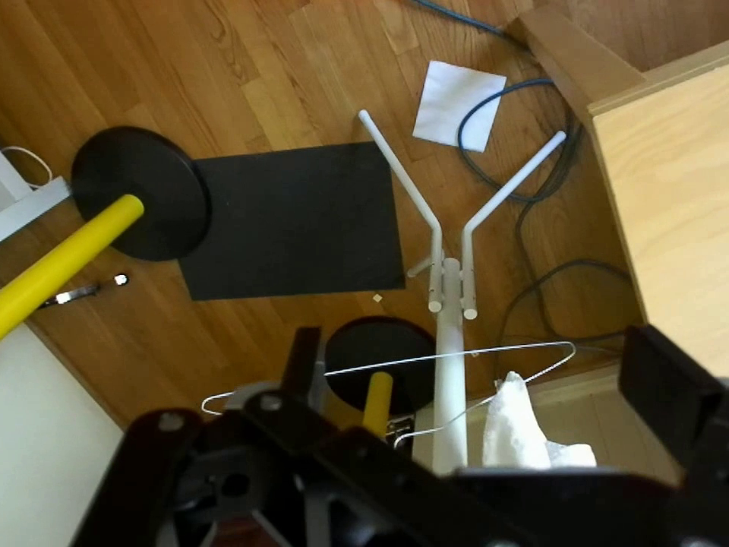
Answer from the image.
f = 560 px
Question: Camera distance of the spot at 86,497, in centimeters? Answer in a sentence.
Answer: The distance from the camera to the spot at 86,497 is 176.3 centimeters.

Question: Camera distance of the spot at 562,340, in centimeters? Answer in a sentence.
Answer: The distance from the camera to the spot at 562,340 is 152.6 centimeters.

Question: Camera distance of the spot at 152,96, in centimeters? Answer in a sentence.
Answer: The distance from the camera to the spot at 152,96 is 133.1 centimeters.

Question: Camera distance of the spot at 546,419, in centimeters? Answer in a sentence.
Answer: The distance from the camera to the spot at 546,419 is 152.5 centimeters.

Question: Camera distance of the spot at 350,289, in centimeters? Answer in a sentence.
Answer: The distance from the camera to the spot at 350,289 is 154.9 centimeters.

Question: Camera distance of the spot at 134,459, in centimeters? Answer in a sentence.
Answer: The distance from the camera to the spot at 134,459 is 9.7 centimeters.

